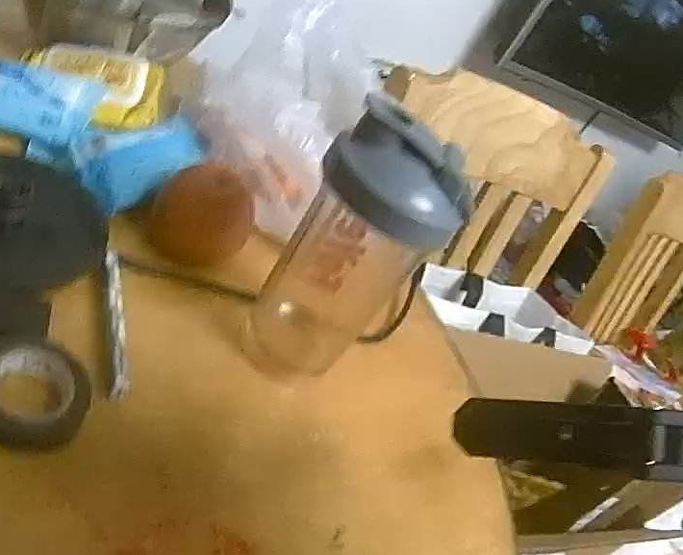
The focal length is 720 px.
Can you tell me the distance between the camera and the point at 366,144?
420 millimetres

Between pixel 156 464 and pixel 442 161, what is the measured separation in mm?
248

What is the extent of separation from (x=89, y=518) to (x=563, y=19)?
1.243 meters

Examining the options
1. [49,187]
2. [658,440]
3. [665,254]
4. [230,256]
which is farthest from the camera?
[665,254]

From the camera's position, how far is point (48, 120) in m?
0.553

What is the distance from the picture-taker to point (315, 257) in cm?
44.5

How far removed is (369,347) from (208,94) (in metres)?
0.265

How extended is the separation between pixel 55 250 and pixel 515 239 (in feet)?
2.391

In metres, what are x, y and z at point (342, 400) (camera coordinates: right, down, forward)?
(0.002, 0.091, 0.527)

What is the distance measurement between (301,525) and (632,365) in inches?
39.92

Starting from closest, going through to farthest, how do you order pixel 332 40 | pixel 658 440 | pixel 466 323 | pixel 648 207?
pixel 658 440 < pixel 332 40 < pixel 466 323 < pixel 648 207

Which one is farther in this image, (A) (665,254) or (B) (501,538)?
(A) (665,254)

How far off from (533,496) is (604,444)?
0.649 metres

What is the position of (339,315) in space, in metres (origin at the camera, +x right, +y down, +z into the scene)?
(-0.002, 0.024, 0.463)

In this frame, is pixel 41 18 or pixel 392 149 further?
pixel 41 18

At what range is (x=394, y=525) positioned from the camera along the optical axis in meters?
0.466

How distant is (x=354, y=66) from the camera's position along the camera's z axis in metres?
0.673

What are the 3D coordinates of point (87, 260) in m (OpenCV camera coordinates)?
(-0.174, -0.015, 0.473)

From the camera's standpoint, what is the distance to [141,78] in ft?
2.044

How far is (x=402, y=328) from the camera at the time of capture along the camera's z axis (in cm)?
63.1

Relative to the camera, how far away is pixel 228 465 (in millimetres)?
429

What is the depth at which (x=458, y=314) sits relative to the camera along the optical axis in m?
0.789

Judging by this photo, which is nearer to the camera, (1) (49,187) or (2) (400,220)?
(2) (400,220)
